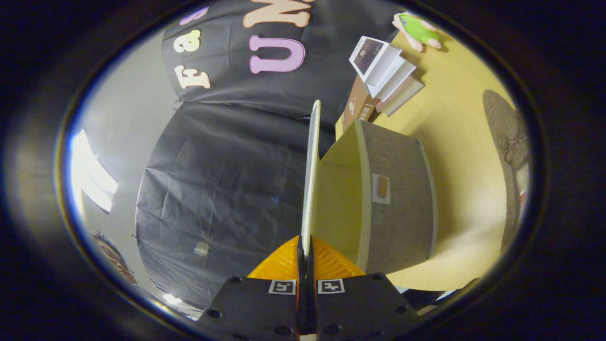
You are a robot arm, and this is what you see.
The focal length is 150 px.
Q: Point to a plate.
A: This image doesn't seem to have a plate in it.
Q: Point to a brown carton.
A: column 357, row 106
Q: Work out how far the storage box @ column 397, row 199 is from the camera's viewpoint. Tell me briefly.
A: About 0.181 meters.
